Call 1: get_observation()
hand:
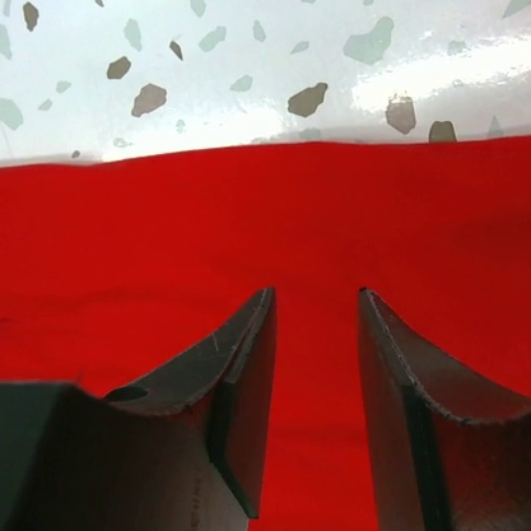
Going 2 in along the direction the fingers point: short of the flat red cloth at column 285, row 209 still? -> Yes.
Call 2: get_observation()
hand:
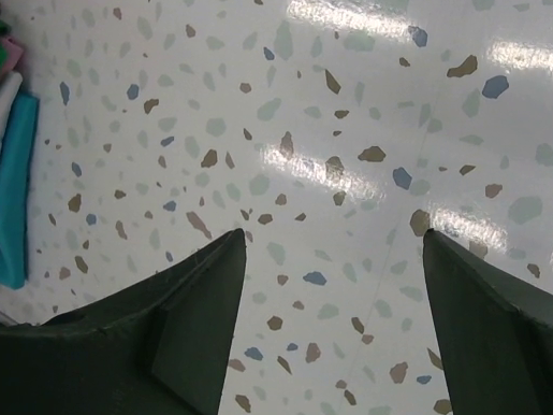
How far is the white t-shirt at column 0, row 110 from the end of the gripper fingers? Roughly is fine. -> That's about 16 in.
